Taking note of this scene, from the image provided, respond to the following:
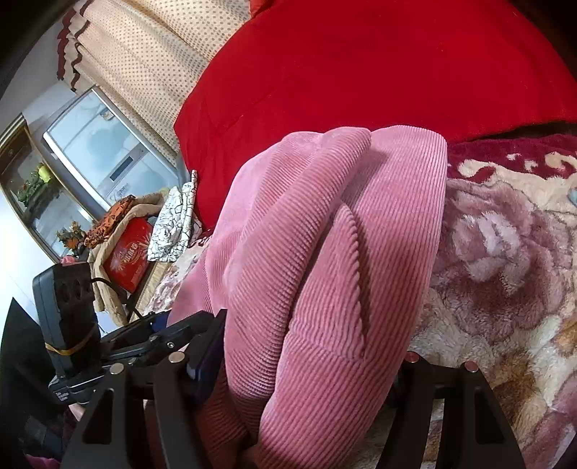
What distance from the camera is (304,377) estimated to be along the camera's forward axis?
0.198ft

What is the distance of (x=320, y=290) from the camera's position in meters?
0.070

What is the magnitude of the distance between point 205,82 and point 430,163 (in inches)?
30.84

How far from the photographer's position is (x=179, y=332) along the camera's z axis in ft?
0.459

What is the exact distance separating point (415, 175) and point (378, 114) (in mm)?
281

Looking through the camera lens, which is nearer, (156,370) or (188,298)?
(156,370)

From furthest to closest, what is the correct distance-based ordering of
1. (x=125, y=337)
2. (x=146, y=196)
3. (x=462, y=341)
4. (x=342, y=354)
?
(x=146, y=196) > (x=125, y=337) > (x=462, y=341) > (x=342, y=354)

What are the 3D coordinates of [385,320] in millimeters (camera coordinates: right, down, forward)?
(29, 21, 63)

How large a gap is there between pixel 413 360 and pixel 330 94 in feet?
1.341

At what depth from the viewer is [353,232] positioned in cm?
7.2

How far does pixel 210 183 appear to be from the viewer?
0.669 m

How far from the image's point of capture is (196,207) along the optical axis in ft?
2.501

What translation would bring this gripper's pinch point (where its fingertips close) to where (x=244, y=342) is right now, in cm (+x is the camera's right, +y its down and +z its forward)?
(-1.8, -0.5, -5.5)

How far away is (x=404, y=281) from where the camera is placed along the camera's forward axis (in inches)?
2.63

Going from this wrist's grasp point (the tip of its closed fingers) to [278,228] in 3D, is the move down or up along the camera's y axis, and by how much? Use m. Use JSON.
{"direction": "up", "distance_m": 0.046}

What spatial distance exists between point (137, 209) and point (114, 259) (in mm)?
231

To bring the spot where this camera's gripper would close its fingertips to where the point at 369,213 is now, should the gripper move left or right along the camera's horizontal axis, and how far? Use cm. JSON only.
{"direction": "right", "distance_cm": 2.7}

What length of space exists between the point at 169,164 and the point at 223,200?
0.874 m

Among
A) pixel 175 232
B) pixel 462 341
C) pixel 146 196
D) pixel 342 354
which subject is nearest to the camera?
pixel 342 354

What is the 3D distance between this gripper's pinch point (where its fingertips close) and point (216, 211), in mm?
628

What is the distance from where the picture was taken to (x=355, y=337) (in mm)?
61

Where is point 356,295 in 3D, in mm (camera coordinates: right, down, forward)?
(19, 13, 64)

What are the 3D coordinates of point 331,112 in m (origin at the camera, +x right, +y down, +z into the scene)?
(0.069, -0.250, 0.328)

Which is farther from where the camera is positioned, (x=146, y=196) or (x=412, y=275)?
(x=146, y=196)

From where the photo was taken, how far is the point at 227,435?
5.7 cm

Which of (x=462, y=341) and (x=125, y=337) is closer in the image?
(x=462, y=341)

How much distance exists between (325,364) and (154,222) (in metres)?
1.044
